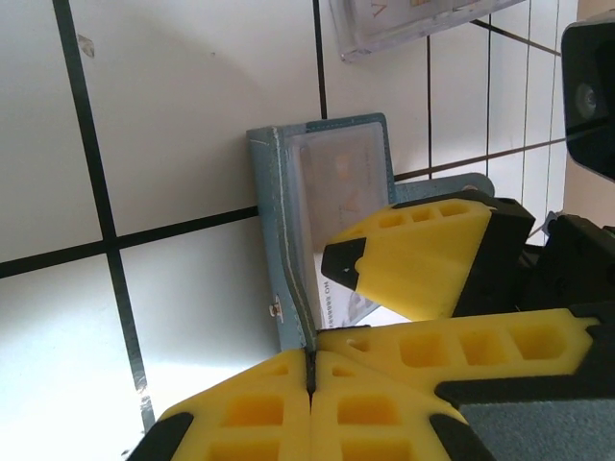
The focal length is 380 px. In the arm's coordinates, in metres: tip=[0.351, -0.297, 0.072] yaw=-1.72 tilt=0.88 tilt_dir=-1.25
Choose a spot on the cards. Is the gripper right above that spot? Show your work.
Cards: pixel (413, 20)
Spot straight below the gripper: (187, 317)
Offset right in the image ≈ 0.092 m
Offset up in the image ≈ 0.119 m
Image right, in the arm's axes = (cos(yaw), sin(yaw)) = (cos(-1.72), sin(-1.72)) = (-0.149, -0.989)
Image up, in the arm's axes = (-sin(yaw), cos(yaw)) = (0.989, -0.149)
Move = offset right × image right + offset up × image up = 0.092 × (-0.149, -0.989) + 0.119 × (0.989, -0.149) = (0.104, -0.109) m
Target = tip + move = (0.351, -0.297) + (0.104, -0.109) = (0.455, -0.406) m
Length of the move = √(0.104² + (-0.109)²) = 0.151 m
Lined up (within 0.02 m)? 0.151 ≥ 0.02, so no
